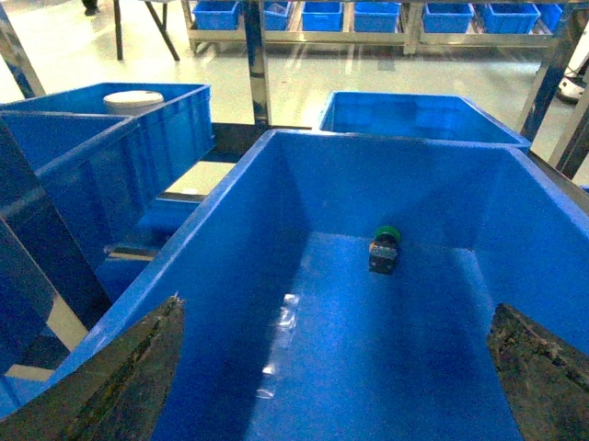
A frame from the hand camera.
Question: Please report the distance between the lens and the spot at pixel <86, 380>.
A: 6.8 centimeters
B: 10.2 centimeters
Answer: A

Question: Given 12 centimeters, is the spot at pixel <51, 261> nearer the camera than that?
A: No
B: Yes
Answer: A

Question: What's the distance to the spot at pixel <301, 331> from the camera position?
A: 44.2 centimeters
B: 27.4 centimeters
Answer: A

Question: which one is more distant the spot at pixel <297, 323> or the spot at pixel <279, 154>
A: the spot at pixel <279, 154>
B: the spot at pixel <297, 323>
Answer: A

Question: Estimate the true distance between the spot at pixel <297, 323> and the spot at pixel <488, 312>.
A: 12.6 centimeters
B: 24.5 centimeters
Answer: B

